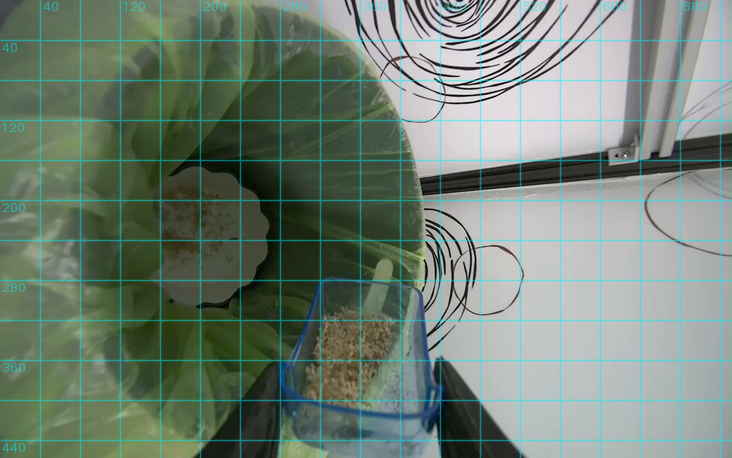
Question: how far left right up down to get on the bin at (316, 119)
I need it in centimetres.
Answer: 3.3 cm left, then 7.0 cm up.

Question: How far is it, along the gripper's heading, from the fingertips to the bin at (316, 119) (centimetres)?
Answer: ~14.3 cm.

